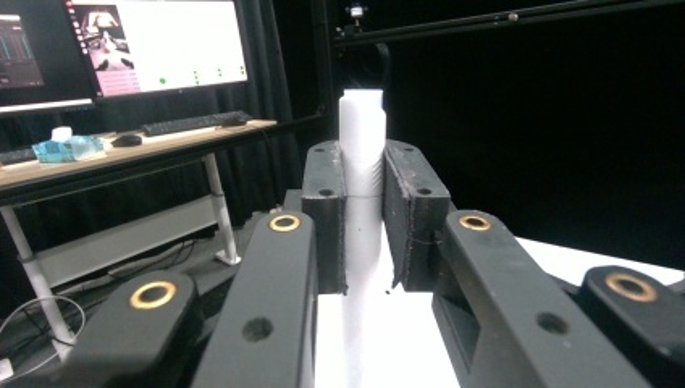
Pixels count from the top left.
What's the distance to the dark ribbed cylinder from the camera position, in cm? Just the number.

Not visible.

